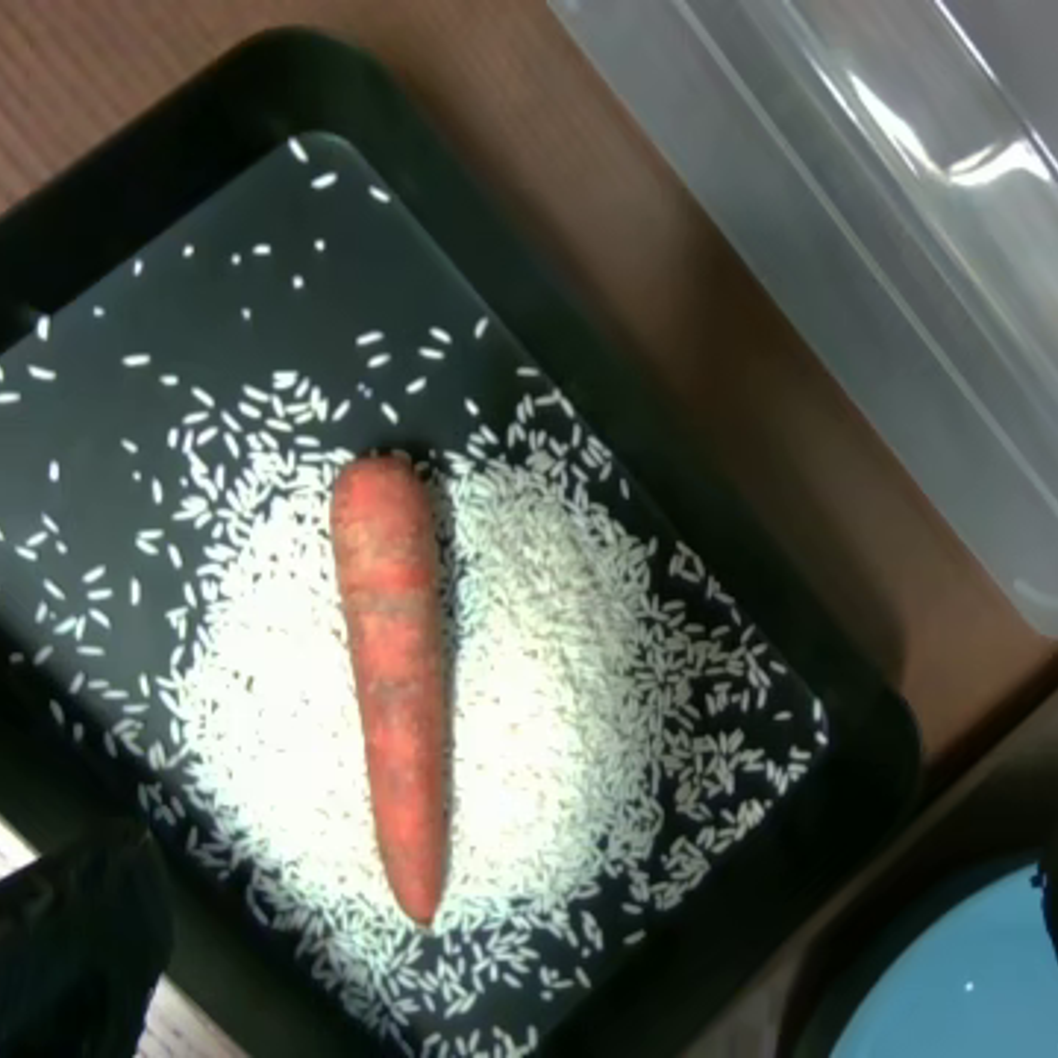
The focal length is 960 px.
> Along its longest axis, how long is the carrot seen at [380, 504]?
5.1 inches.
> How wide do my fingers need to spread to hold the carrot seen at [380, 504]?
0.9 inches.
> In this picture, how far from the camera is the carrot seen at [380, 504]?
10.0 inches.
